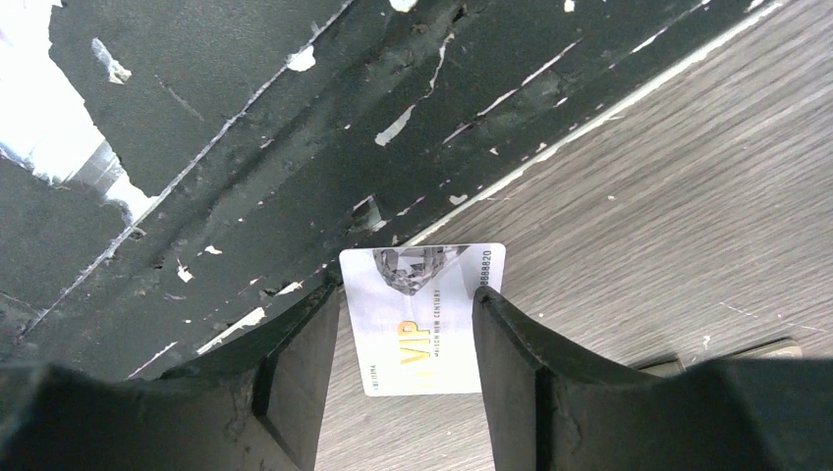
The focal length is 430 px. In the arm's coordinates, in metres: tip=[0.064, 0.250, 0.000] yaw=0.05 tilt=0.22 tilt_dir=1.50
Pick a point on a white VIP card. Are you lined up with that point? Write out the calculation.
White VIP card: at (412, 285)
Where the gripper would land: (402, 291)
Gap right in the picture ~ 0.003 m
Gap up in the picture ~ 0.003 m
Picture right, in the arm's axes = (cos(yaw), sin(yaw)) = (cos(0.05), sin(0.05)) = (0.999, 0.050)
Picture up, in the arm's axes = (-sin(yaw), cos(yaw)) = (-0.050, 0.999)
Move = gap right * picture right + gap up * picture up = 0.003 * (0.999, 0.050) + 0.003 * (-0.050, 0.999) = (0.003, 0.003) m
Target = tip + move = (0.064, 0.250) + (0.003, 0.003) = (0.067, 0.253) m
Distance to move = sqrt(0.003**2 + 0.003**2) = 0.004 m
Lined up (within 0.02 m)? 0.004 < 0.02, so yes
